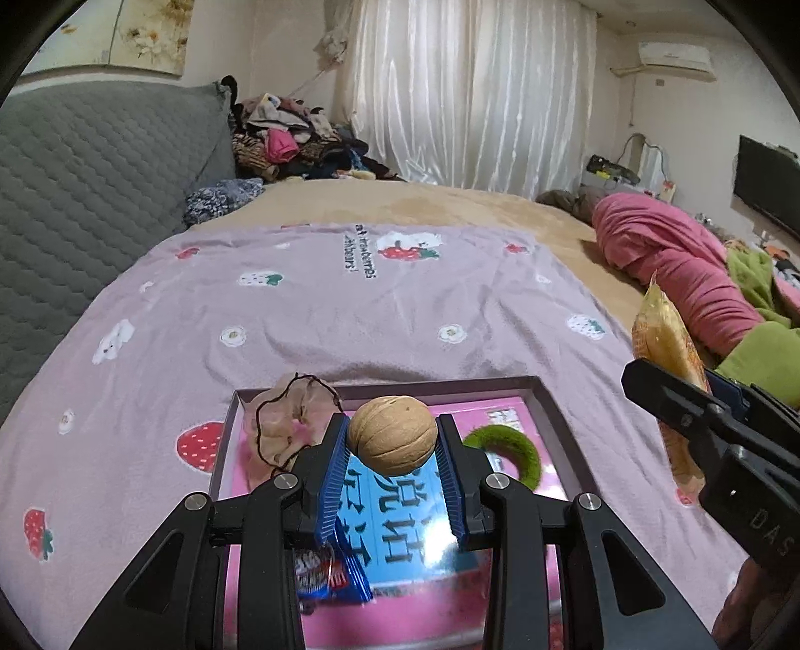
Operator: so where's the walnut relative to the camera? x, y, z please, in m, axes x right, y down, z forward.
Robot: (-0.001, 0.031, 0.101)
